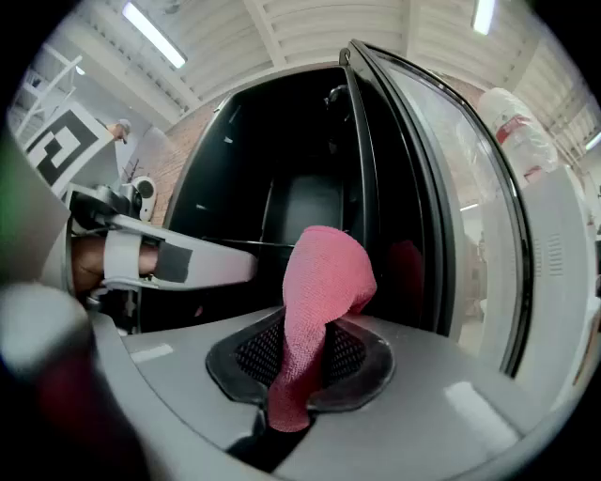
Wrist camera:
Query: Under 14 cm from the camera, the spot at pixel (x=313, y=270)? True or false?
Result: True
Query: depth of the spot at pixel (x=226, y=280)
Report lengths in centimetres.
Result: Maybe 9.9 cm.
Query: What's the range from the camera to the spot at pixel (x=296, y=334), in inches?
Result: Somewhere near 3.3 in.
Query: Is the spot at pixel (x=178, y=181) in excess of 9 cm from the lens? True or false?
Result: True
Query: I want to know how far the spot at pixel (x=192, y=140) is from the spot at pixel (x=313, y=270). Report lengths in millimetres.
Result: The distance is about 1770 mm.
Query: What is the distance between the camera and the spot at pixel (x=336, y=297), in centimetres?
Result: Looks like 8.4 cm.
